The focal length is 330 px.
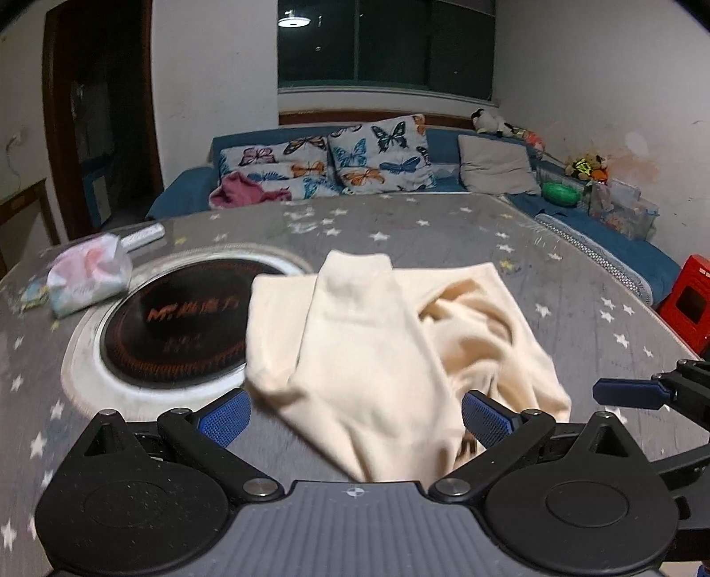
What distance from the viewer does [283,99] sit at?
6.726 ft

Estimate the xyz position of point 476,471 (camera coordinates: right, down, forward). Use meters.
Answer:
(0.028, 0.037, 0.067)

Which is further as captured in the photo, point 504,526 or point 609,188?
point 609,188

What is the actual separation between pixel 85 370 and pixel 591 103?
2.88 meters

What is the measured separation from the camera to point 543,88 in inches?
76.91

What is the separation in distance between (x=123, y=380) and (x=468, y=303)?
347 mm

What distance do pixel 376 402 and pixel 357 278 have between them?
0.16m

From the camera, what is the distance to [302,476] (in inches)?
7.49

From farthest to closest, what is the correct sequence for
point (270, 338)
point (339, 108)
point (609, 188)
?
point (339, 108) → point (609, 188) → point (270, 338)

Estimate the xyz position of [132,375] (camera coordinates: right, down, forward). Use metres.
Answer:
(-0.213, 0.061, 0.255)

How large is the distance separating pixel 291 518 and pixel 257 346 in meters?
0.24

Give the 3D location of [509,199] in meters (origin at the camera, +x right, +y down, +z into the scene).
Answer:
(0.962, -0.710, 1.836)

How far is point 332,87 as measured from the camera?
2136 mm

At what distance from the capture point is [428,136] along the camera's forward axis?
1.92 metres

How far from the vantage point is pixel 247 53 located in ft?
4.77

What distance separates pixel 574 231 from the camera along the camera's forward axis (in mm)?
1427

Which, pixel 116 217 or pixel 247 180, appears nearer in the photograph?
pixel 247 180

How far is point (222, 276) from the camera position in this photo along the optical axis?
15.67 inches

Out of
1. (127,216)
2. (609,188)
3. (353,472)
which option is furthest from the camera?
(127,216)

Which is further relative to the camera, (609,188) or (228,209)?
(609,188)

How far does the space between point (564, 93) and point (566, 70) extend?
0.697 ft

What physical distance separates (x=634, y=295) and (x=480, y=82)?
10.482ft

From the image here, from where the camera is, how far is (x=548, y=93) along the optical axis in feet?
6.34
